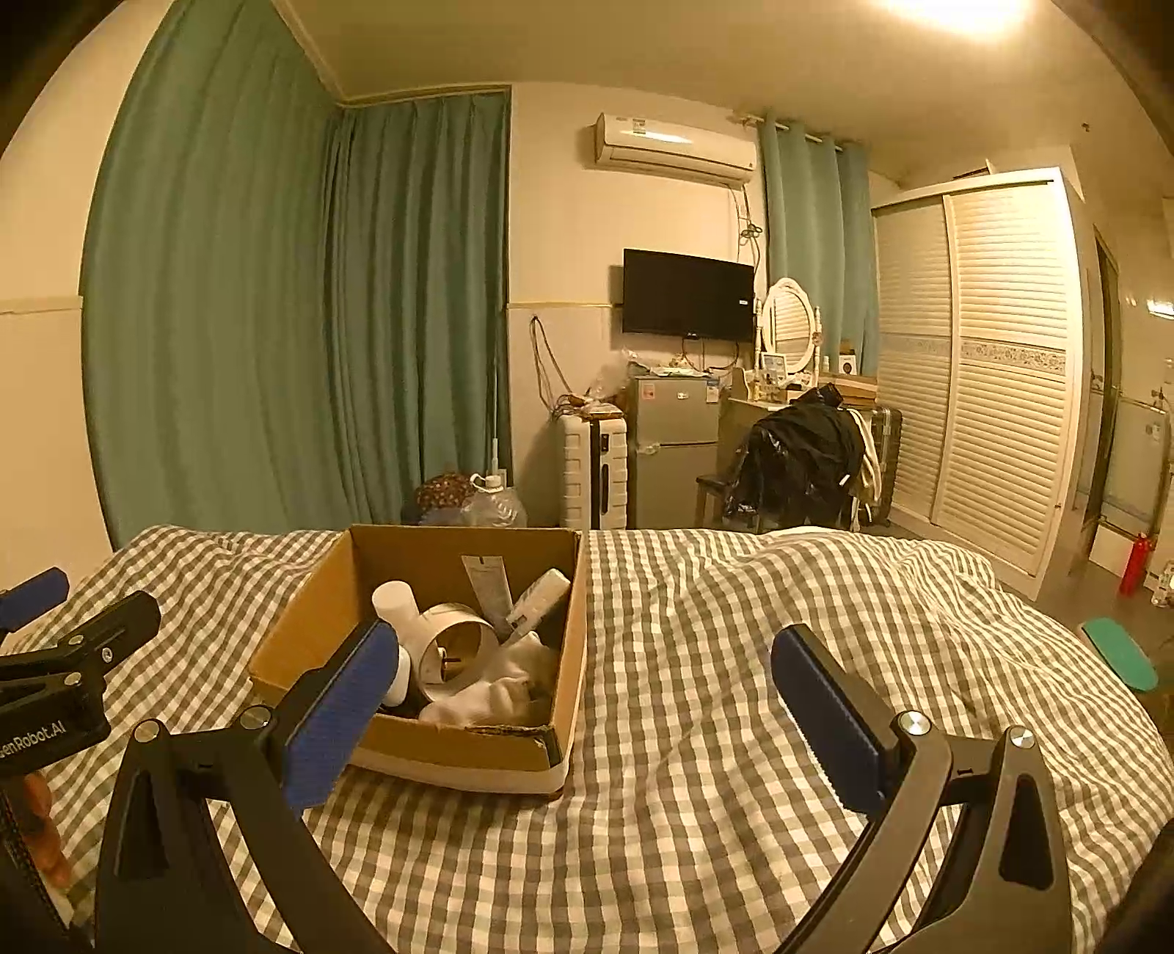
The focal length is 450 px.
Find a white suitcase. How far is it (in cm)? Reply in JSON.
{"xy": [593, 445], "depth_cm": 185.9}
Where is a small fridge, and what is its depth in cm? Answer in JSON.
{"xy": [670, 412], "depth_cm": 192.5}
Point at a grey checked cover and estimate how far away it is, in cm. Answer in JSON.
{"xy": [698, 829], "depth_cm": 20.1}
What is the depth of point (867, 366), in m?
2.38
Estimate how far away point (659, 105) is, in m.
1.85
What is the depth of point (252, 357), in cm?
118.2
